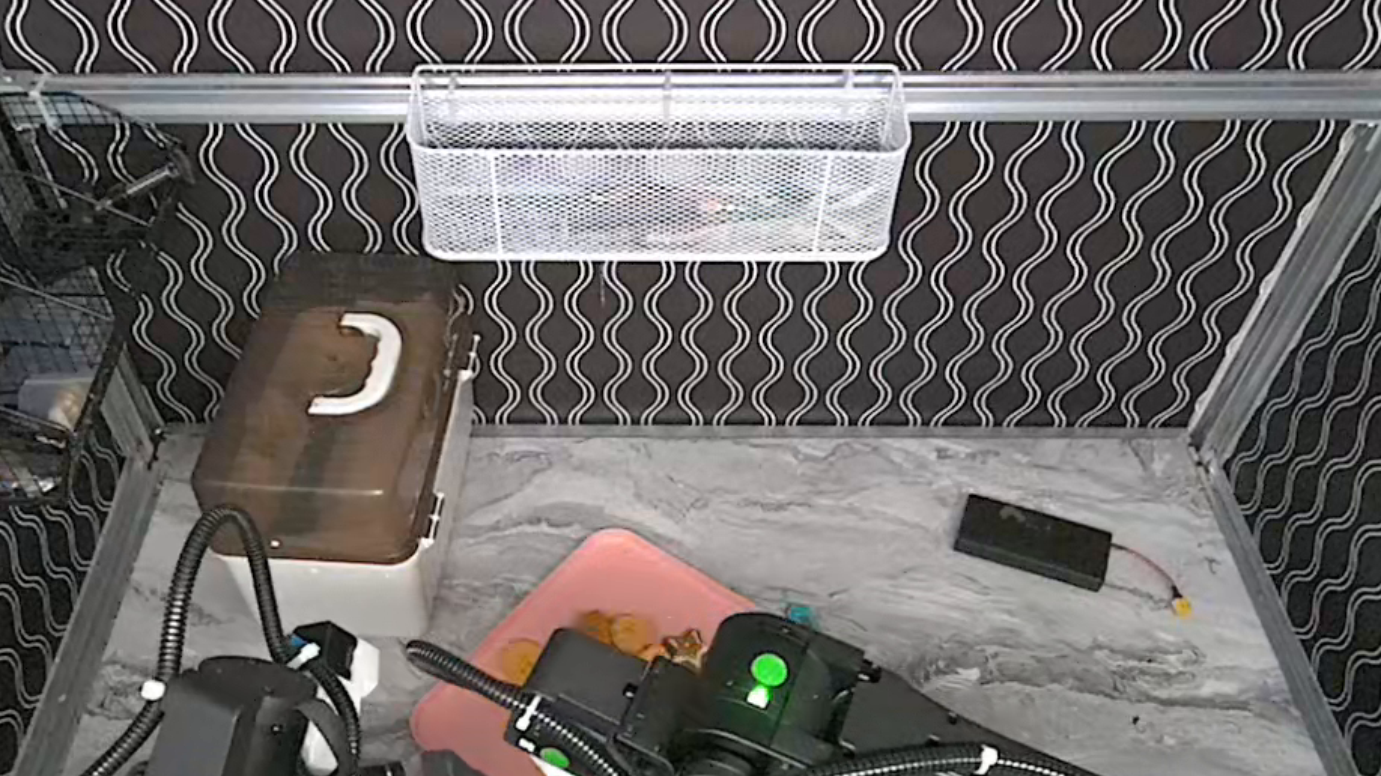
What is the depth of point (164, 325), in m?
1.16
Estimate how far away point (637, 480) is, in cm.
119.1
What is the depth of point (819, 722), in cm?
46.3
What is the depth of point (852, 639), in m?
1.06
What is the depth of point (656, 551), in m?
1.12
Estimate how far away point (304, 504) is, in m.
1.01
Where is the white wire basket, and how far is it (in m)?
(602, 151), 0.608 m
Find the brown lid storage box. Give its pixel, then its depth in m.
(340, 414), 0.963 m
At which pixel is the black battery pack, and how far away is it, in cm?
(1002, 533), 112.0 cm
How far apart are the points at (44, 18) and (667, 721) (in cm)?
81.0
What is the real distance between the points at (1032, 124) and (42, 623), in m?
1.03
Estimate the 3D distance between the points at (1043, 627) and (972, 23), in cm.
54.0
